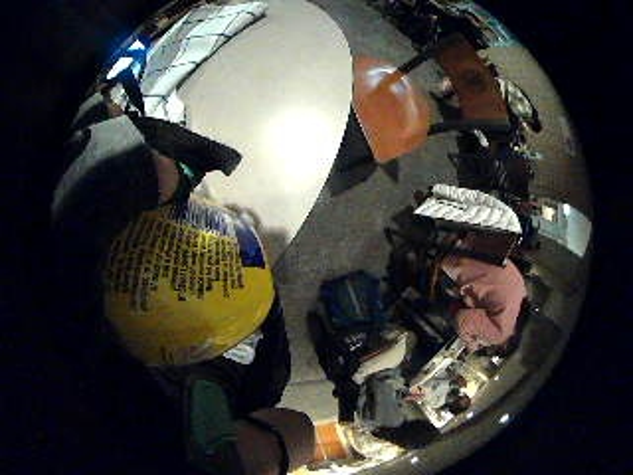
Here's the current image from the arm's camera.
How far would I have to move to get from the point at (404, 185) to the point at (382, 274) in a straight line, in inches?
29.2 inches.
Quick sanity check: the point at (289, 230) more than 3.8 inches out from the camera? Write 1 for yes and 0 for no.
1
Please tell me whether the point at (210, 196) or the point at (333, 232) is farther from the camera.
The point at (333, 232).
